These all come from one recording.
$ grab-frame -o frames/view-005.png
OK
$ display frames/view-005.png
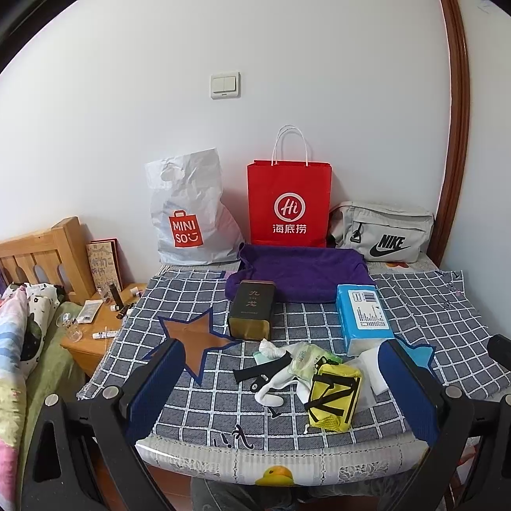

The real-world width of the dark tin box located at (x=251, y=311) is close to 79 mm.
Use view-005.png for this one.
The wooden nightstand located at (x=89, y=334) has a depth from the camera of 623 mm.
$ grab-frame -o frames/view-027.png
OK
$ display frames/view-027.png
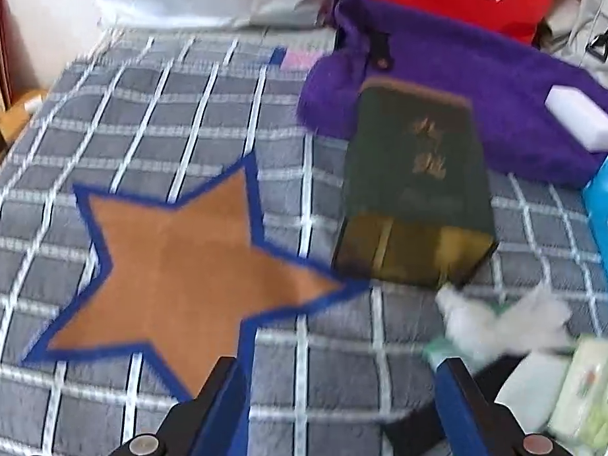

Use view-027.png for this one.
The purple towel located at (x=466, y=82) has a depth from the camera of 378 mm.
